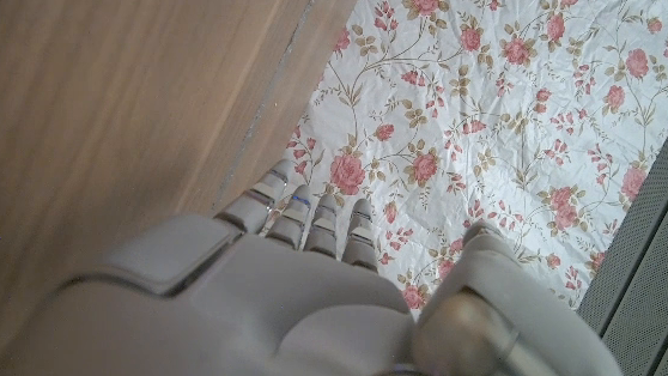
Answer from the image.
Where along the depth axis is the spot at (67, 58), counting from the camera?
Roughly 0.101 m.
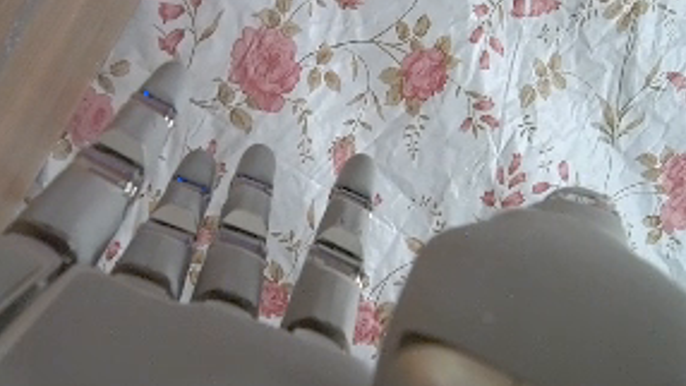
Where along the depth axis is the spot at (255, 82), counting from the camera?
Roughly 0.571 m.
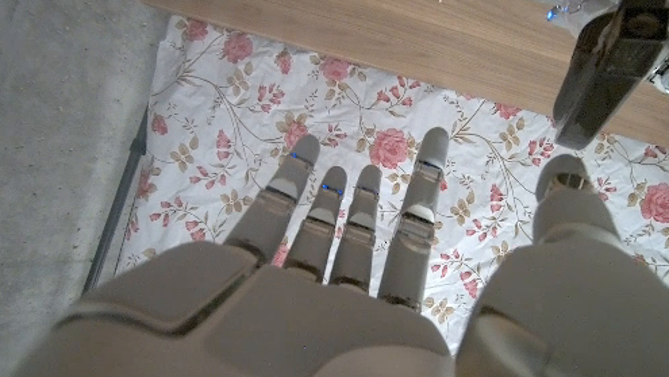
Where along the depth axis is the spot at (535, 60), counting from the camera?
Roughly 0.458 m.
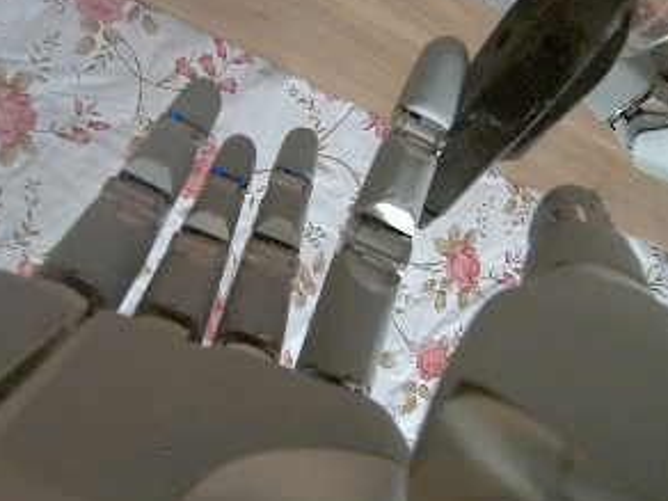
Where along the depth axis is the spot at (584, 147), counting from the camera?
Roughly 0.598 m.
